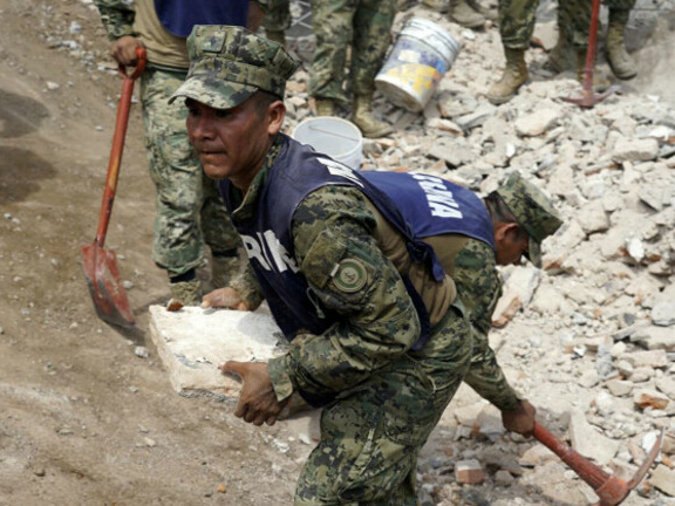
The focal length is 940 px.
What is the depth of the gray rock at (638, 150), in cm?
599.6
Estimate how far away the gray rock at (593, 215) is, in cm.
568.8
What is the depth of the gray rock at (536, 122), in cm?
684.0
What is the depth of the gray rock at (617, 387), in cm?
455.1
